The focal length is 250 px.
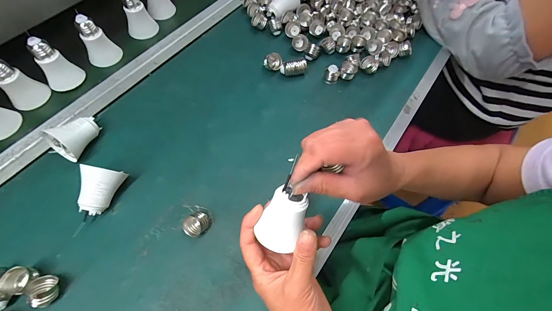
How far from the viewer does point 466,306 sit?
0.588 feet

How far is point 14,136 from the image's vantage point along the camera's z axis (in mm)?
381

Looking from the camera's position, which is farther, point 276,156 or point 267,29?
point 267,29

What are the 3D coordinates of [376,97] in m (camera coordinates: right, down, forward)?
(0.169, -0.097, 0.427)

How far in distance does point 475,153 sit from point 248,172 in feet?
0.936

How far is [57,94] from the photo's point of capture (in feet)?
1.339

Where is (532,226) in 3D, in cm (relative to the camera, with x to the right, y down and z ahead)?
(19.7, 5.5, 19.5)

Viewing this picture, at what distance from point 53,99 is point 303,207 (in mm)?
443

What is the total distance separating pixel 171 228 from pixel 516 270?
1.089 ft

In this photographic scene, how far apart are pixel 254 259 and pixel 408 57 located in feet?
1.441

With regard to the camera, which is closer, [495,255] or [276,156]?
[495,255]

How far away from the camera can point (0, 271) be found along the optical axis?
10.80 inches

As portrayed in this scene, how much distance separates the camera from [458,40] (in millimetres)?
438

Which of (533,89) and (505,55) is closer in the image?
(505,55)

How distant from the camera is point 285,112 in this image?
406mm

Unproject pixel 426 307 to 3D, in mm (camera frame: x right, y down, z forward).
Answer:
(114, 115, 192)

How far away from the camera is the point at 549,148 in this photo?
0.247 meters

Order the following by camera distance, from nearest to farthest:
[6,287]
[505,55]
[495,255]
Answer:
[495,255]
[6,287]
[505,55]

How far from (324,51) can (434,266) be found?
0.372m

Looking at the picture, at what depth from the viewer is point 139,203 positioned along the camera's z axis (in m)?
0.332

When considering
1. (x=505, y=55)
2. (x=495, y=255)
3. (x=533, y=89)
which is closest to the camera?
(x=495, y=255)

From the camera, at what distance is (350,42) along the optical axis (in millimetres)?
446

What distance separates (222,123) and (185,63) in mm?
140
